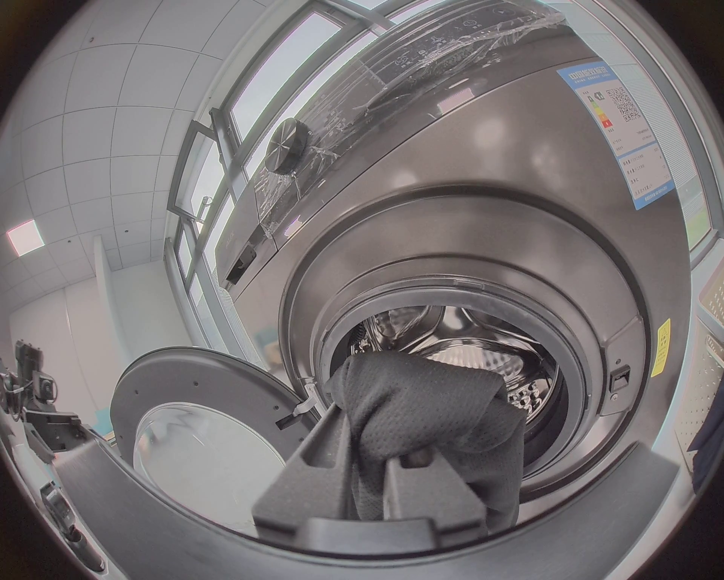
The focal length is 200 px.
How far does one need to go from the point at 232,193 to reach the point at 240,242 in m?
1.513

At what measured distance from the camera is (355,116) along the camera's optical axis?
12.3cm

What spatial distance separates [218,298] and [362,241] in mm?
2762

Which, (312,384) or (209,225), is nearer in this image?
(312,384)

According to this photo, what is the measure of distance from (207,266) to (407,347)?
2860 millimetres

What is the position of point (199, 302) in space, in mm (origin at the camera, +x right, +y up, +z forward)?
(-2721, -208, 2675)

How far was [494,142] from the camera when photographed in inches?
3.65

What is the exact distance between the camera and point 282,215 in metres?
0.197

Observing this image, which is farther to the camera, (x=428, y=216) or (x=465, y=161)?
(x=428, y=216)

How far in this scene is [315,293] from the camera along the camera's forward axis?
22.2 centimetres

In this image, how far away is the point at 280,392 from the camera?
266 mm

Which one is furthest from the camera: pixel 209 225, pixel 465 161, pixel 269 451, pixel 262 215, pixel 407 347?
pixel 209 225

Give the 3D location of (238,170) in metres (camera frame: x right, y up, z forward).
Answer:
(-1.054, 1.013, 1.319)

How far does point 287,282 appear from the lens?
0.758 ft

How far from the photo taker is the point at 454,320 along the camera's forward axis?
1.415 ft

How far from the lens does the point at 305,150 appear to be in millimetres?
156

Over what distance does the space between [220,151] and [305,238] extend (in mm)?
1981

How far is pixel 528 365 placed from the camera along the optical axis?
359 millimetres

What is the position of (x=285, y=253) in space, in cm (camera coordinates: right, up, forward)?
(-8.9, 4.1, 21.4)

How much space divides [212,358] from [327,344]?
19.0 centimetres

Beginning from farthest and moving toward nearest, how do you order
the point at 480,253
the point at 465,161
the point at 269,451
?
the point at 269,451
the point at 480,253
the point at 465,161

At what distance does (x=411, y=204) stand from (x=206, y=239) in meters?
2.773
